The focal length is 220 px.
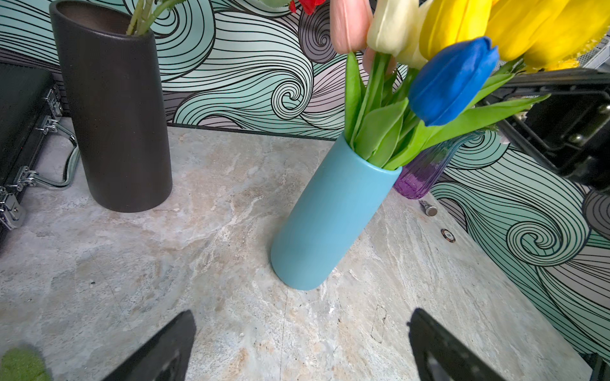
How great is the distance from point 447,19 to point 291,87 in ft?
1.620

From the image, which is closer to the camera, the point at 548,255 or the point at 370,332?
the point at 370,332

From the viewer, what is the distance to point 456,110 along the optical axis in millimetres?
125

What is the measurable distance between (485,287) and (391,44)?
59.5 centimetres

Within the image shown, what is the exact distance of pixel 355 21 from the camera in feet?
0.544

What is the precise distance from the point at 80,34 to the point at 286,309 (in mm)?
349

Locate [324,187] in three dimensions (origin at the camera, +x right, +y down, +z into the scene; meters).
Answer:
(0.021, -0.003, 0.234)

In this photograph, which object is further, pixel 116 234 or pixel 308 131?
pixel 308 131

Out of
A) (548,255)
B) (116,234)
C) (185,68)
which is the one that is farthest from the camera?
(548,255)

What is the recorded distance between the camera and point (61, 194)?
0.293 meters

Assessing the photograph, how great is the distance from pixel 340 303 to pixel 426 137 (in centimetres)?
27.3

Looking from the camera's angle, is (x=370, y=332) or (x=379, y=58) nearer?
(x=379, y=58)

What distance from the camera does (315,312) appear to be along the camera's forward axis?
1.048 feet

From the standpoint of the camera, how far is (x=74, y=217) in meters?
0.281

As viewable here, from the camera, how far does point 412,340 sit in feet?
0.296

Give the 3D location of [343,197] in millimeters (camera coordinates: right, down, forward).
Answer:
(39, 7, 223)

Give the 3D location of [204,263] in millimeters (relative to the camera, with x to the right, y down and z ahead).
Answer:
(-144, 99, 306)

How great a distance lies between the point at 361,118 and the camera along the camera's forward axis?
0.634 ft

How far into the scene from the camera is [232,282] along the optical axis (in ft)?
0.997

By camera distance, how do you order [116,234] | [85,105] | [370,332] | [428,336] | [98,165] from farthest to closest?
[370,332], [116,234], [98,165], [85,105], [428,336]

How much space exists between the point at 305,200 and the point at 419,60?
16.9 centimetres

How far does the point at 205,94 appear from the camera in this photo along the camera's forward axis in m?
0.493

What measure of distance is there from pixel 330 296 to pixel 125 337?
26.4cm
